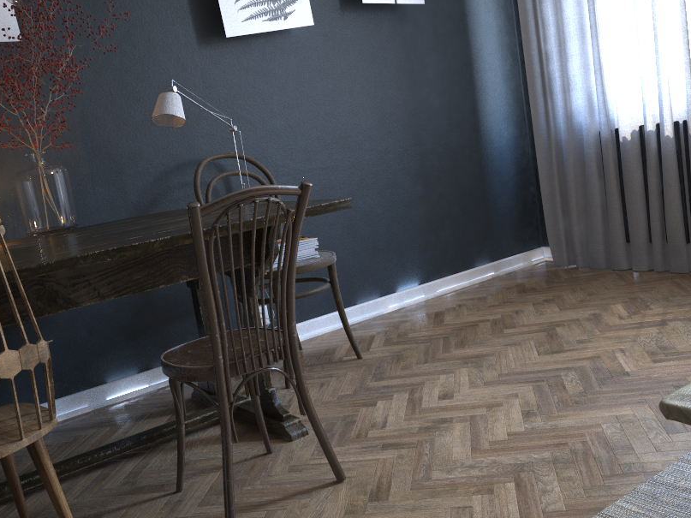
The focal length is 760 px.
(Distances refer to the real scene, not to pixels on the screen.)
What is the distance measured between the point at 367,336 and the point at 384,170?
3.00 feet

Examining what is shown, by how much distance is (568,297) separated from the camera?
11.8 ft

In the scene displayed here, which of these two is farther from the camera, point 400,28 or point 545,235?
point 545,235

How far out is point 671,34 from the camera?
3.55 meters

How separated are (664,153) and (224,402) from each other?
270cm

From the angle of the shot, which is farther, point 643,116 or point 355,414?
point 643,116

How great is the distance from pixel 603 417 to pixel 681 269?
1.83m

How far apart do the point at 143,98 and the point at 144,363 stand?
1096mm

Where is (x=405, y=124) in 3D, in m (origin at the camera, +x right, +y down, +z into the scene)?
(0.31, -0.70, 3.96)

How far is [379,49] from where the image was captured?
3.85 m

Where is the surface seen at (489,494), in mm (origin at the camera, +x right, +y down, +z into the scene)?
(348, 569, 1837)

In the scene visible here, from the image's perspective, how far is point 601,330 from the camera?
119 inches

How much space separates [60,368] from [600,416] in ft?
6.59

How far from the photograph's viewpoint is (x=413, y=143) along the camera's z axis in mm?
3997

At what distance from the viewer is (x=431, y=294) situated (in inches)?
160

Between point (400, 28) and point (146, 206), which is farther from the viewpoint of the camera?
point (400, 28)

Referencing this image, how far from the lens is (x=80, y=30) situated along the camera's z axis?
9.75 ft

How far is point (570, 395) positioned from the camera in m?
2.39

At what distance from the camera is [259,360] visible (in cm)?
189

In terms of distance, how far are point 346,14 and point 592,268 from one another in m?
1.90

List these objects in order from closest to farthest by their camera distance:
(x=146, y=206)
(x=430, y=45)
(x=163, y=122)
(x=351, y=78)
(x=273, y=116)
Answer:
1. (x=163, y=122)
2. (x=146, y=206)
3. (x=273, y=116)
4. (x=351, y=78)
5. (x=430, y=45)

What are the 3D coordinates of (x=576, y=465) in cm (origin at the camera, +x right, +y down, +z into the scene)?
(58, 52, 191)

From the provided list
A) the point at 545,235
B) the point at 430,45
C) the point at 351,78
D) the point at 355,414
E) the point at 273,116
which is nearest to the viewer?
the point at 355,414
